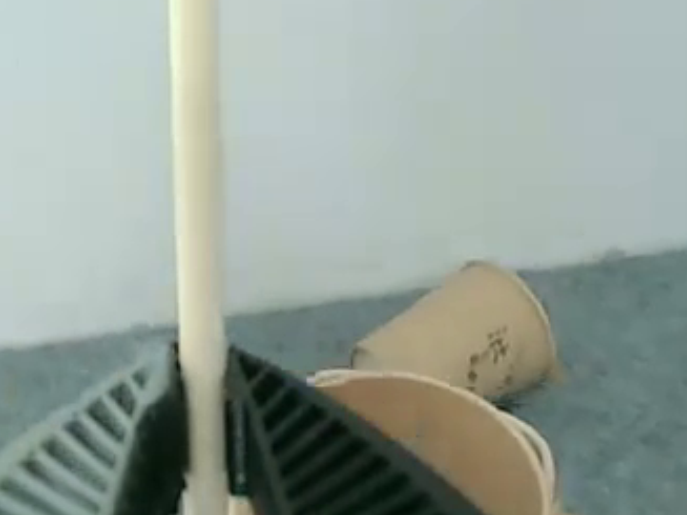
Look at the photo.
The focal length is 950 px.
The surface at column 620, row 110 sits 59cm from the camera.
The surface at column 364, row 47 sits 51cm from the camera.
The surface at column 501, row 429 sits 27cm from the camera.
